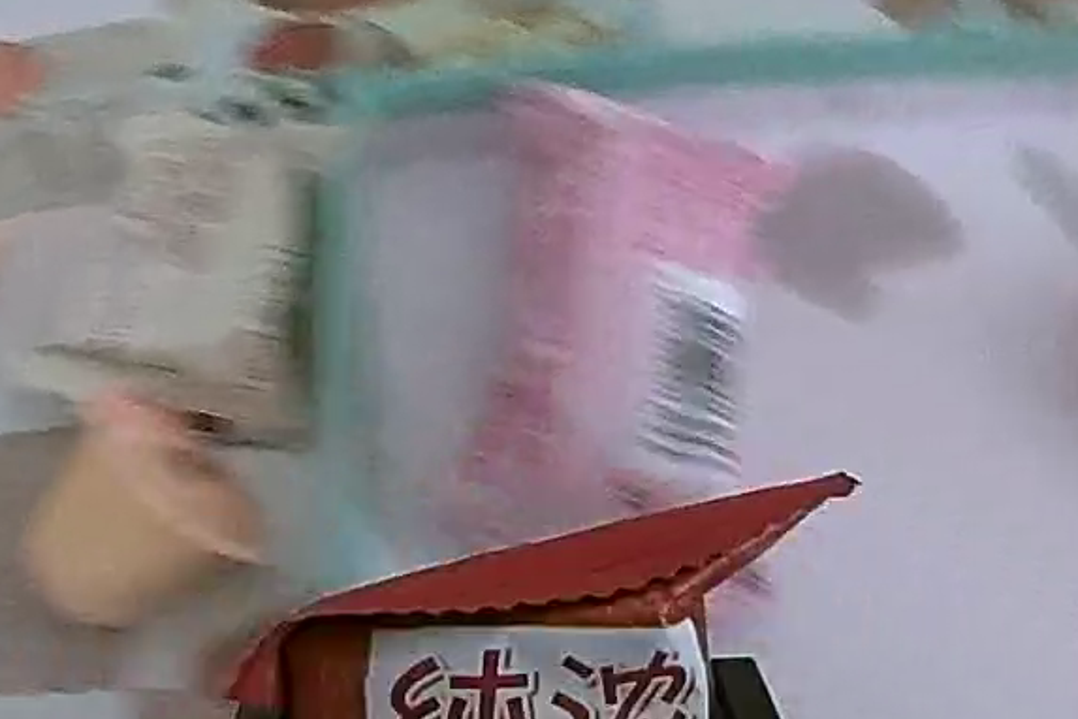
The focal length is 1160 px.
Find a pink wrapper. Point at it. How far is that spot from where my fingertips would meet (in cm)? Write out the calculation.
Where the fingertips would meet: pixel (493, 695), depth ~ 13.1 cm
Pink wrapper: pixel (610, 413), depth ~ 21.0 cm
Forward = object depth - fingertip depth = 21.0 - 13.1 = 7.9 cm
Right of the fingertips ~ 2.1 cm
Down from the fingertips ~ -3.1 cm
Total distance = sqrt(forward**2 + right**2 + down**2) = sqrt(7.9**2 + 2.1**2 + (-3.1)**2) = 8.7 cm
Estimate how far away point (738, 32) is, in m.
0.292
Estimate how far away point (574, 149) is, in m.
0.230
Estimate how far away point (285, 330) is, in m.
0.244
